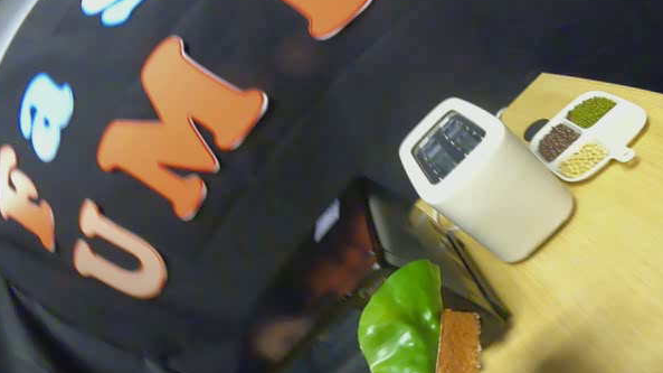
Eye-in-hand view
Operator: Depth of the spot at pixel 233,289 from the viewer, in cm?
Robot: Roughly 90.1 centimetres from the viewpoint.
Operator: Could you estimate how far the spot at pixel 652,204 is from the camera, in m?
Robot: That's 0.282 metres.
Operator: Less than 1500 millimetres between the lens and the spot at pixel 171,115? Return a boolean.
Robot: True
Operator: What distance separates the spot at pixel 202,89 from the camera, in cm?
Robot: About 69.1 centimetres.
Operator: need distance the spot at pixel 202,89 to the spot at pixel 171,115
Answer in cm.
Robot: I get 9.2 centimetres.
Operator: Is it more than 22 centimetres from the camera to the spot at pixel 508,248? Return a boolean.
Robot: True
